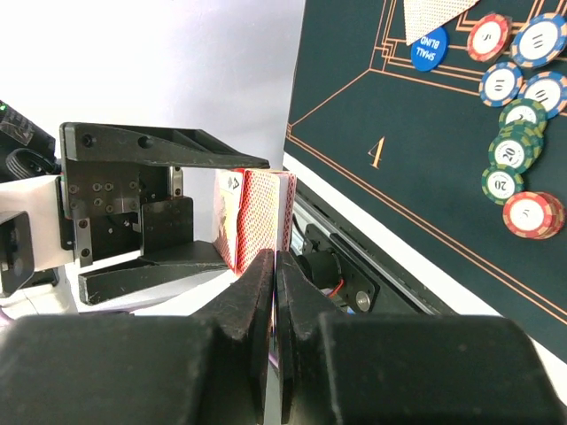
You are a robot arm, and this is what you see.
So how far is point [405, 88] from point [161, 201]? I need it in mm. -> The Euclidean distance from point [405, 88] to point [161, 201] measures 327 mm.
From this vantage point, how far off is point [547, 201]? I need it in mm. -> From the lens, point [547, 201] is about 286 mm away.
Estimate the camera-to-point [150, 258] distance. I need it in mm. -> Seen from the camera, point [150, 258] lies at a depth of 253 mm.
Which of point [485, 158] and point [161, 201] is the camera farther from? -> Out of point [485, 158] and point [161, 201], the one further from the camera is point [485, 158].
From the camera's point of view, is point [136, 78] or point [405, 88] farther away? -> Of the pair point [405, 88] and point [136, 78], the one farther out is point [136, 78].
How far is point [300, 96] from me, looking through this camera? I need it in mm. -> The camera sees point [300, 96] at a depth of 655 mm.
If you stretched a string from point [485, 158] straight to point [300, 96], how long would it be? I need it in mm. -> The distance separating point [485, 158] and point [300, 96] is roughly 389 mm.
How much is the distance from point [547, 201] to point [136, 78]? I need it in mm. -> Straight-line distance, point [547, 201] to point [136, 78]: 603 mm.
